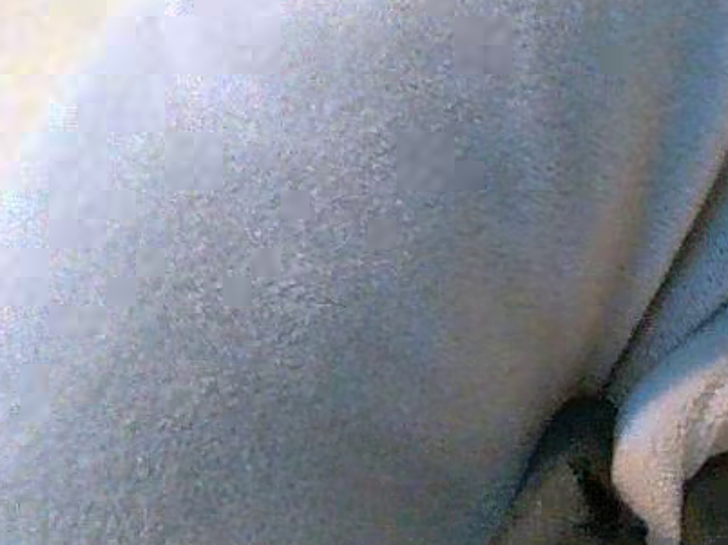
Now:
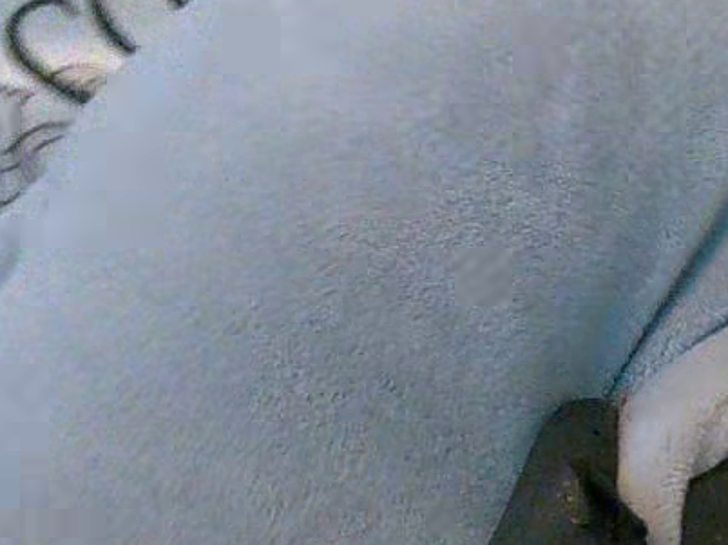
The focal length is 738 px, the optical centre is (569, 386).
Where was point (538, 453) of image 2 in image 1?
on the gripper
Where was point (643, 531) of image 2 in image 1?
on the gripper
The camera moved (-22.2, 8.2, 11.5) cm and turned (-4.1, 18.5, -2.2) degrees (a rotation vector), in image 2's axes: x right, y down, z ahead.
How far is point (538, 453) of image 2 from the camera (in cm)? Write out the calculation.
Same point in image 1: it moves with the camera, so can't triangulate
Depth by eye: about 8.3 cm
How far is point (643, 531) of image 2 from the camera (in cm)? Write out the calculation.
Same point in image 1: it moves with the camera, so can't triangulate
Depth by eye: about 7.4 cm
